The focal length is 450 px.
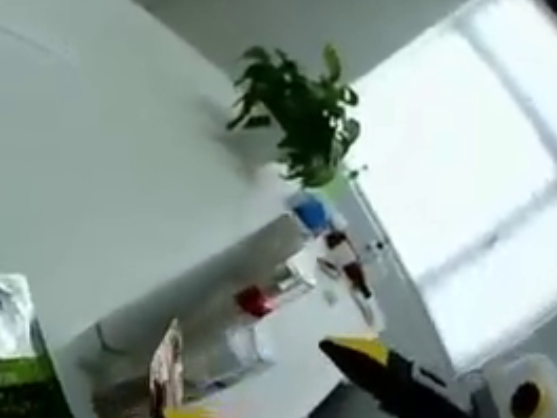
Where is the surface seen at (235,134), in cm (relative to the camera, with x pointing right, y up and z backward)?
(-10.7, 19.0, -113.2)

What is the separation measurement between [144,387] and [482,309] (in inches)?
96.12

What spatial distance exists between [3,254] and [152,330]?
0.413ft

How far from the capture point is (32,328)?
10.23 inches

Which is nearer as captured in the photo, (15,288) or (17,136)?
(15,288)

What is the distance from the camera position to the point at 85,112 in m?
0.52

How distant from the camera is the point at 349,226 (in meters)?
2.54

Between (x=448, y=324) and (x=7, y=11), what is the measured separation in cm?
247.5

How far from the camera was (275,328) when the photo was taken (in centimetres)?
68.9

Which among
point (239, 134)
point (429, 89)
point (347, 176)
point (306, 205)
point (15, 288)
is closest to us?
point (15, 288)

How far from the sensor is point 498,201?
234.9 cm

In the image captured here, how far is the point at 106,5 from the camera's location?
3.010ft

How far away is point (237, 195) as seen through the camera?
91.0cm

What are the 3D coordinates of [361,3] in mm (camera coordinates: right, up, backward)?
(615, 1293, -2663)

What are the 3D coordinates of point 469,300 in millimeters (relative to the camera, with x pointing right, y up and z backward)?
(1112, -491, -2340)

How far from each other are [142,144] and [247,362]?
0.45 metres

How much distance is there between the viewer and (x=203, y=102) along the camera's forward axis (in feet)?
3.72

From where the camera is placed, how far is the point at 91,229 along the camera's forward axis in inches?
15.64

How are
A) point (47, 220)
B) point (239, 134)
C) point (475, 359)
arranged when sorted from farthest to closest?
1. point (475, 359)
2. point (239, 134)
3. point (47, 220)

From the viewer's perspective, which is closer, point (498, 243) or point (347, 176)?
point (347, 176)

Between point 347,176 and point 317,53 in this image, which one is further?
point 317,53

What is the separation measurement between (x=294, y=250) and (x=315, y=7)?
9.213ft

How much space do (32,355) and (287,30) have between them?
111.43 inches
